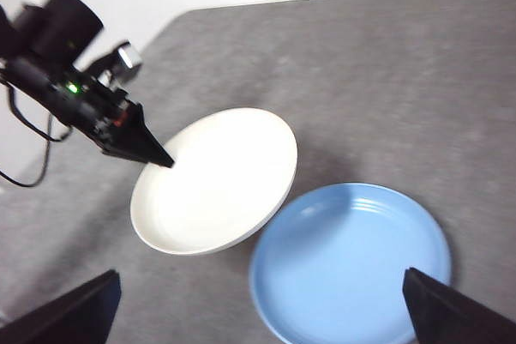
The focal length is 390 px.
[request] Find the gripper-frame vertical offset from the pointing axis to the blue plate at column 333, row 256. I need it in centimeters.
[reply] For the arm to point straight at the blue plate at column 333, row 256, its up/down shift in the gripper's frame is 15.2 cm down.
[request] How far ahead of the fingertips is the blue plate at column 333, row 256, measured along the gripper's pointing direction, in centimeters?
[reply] The blue plate at column 333, row 256: 26.6 cm.
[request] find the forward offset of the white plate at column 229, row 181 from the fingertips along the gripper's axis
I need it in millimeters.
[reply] 316 mm or so.
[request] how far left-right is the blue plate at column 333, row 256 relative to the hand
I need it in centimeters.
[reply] About 7.9 cm to the right.
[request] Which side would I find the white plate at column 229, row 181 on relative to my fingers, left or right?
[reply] For the white plate at column 229, row 181, it's left.
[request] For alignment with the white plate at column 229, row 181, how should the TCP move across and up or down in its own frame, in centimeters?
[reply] It's 3.8 cm to the left and 8.2 cm down in the gripper's frame.
